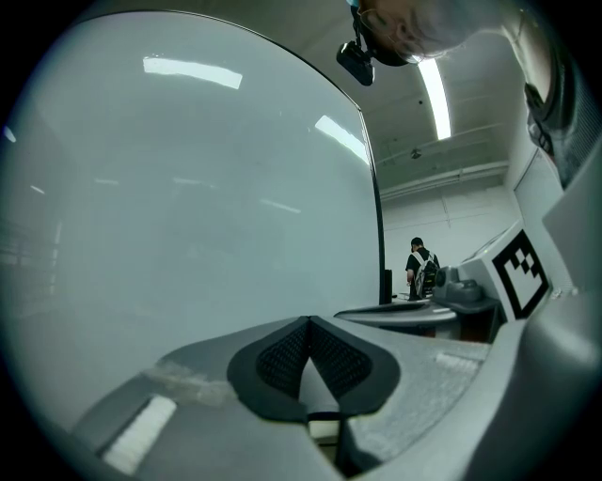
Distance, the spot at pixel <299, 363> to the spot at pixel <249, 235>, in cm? 10.7 centimetres.
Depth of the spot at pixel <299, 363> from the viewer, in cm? 8.0 centimetres.
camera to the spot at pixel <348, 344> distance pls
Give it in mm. 61 millimetres.
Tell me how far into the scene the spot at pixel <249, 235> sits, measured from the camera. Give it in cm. 12.0 centimetres.
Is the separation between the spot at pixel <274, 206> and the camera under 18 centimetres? Yes.
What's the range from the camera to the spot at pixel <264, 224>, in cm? 12.9 centimetres.
